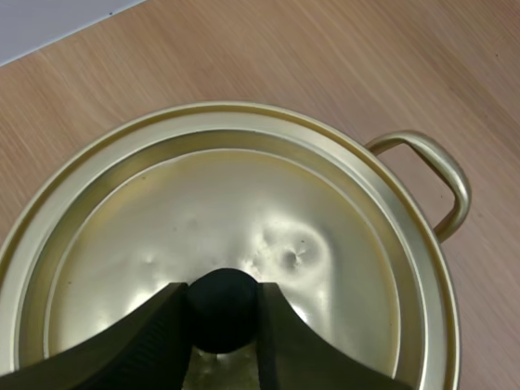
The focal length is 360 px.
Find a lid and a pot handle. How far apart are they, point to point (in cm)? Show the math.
Lid: pixel (192, 190), depth ~ 14.9 cm
Pot handle: pixel (425, 147), depth ~ 15.1 cm
Difference across the image ~ 9.9 cm
Depth difference = 15.1 - 14.9 = 0.2 cm
Total distance = sqrt(difference across the image**2 + depth difference**2) = sqrt(9.9**2 + 0.2**2) = 9.9 cm
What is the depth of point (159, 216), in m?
0.15
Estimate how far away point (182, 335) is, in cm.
11.8
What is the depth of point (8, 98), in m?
0.24
